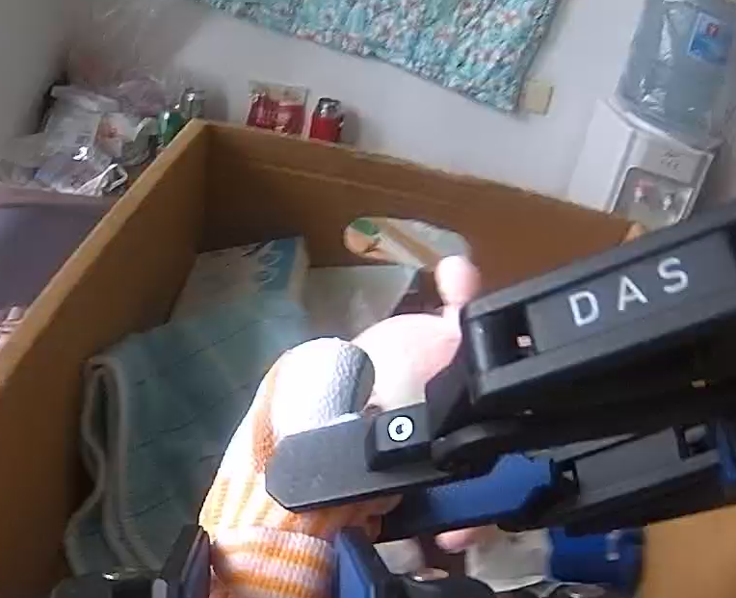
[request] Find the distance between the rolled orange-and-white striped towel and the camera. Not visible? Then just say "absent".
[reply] approximately 13.9 cm
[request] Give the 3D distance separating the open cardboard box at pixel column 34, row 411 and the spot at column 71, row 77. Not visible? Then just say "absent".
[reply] approximately 171.6 cm
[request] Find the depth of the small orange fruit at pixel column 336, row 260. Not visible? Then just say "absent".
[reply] absent
